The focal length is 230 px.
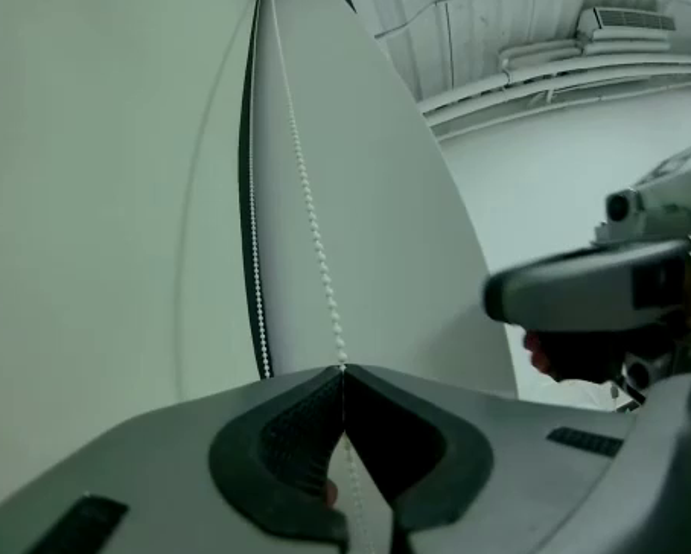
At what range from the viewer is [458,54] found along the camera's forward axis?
109.0 cm

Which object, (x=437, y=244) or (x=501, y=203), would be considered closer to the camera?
(x=437, y=244)

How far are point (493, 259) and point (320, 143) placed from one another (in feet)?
5.002

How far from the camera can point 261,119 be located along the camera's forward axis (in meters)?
0.325

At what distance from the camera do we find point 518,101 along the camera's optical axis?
1243 millimetres

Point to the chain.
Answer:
(312, 218)

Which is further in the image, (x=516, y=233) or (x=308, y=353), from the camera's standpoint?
(x=516, y=233)

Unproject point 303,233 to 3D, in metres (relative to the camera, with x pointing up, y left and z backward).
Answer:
(0.049, 0.048, -0.255)

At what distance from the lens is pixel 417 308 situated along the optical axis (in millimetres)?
192

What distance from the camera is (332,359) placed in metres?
0.225

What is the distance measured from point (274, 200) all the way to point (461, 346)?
0.266m

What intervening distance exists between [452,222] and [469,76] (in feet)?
6.658

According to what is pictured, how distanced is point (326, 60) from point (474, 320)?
42.6cm

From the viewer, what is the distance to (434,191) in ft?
0.643

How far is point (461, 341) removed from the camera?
6.79 inches

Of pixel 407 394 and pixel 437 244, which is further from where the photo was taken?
pixel 437 244

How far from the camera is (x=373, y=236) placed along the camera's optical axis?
21.7cm

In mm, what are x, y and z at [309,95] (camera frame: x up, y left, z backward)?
(273, 54, -282)
